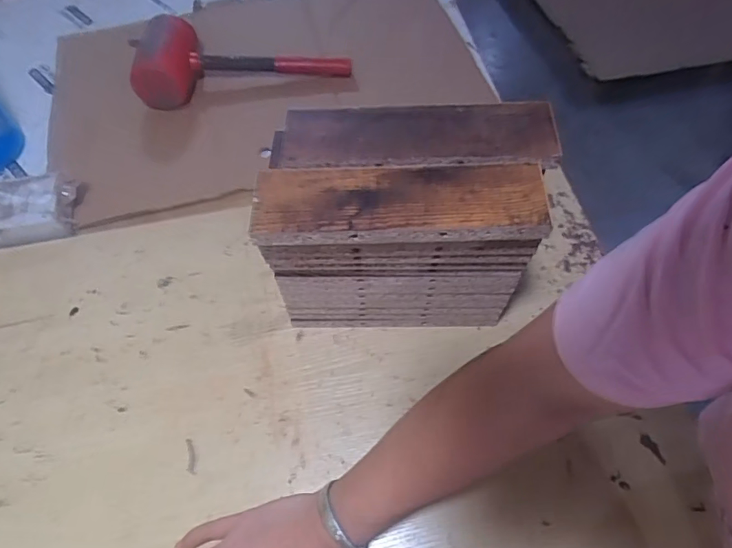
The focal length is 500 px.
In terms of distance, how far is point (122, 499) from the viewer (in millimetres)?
463

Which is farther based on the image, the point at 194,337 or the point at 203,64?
the point at 203,64

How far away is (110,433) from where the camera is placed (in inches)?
19.47

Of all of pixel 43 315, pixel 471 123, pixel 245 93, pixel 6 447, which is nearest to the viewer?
pixel 471 123

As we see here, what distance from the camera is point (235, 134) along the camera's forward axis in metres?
0.775

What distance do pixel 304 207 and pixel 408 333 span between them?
218 mm

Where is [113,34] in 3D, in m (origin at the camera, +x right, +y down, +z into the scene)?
(-0.417, -0.394, 0.829)

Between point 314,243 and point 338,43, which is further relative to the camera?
point 338,43

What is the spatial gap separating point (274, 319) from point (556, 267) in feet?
1.047

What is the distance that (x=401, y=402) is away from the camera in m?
0.494

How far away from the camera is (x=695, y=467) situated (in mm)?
446

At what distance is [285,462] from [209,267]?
0.247 metres

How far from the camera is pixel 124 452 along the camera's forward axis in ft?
1.590

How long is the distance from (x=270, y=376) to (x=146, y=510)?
0.160m

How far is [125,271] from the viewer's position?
594mm

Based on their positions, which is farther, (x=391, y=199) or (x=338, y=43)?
(x=338, y=43)

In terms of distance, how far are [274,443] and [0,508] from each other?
255mm

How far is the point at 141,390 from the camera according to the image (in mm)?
515

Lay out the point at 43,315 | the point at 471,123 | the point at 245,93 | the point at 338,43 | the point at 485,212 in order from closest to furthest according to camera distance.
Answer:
the point at 485,212, the point at 471,123, the point at 43,315, the point at 245,93, the point at 338,43

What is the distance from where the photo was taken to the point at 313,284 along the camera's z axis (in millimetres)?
459

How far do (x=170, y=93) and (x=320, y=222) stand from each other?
50.4 cm

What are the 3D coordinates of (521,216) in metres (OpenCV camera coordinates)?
(0.110, -0.041, 0.355)

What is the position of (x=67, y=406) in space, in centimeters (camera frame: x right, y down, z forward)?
(-30.3, 13.4, 50.9)
